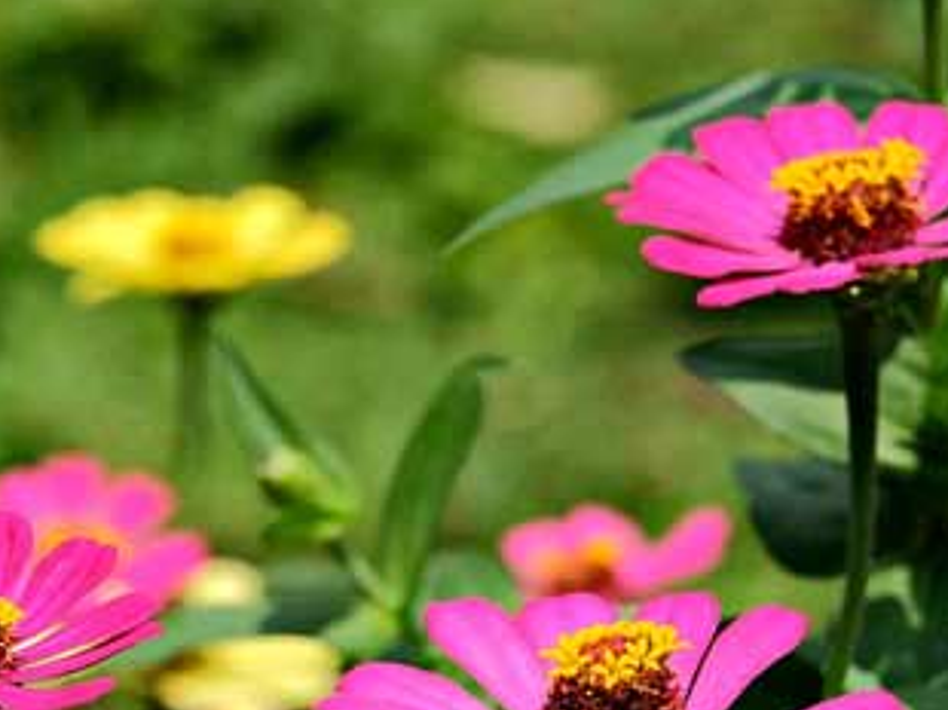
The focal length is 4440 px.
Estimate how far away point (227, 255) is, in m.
0.798
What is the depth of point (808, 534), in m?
0.559
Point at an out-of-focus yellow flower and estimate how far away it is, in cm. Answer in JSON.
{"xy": [191, 243], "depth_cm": 81.3}
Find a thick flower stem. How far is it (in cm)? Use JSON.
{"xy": [857, 579], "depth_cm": 49.9}
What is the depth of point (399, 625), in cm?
58.9
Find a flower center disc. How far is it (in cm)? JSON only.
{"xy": [851, 200], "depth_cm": 49.4}
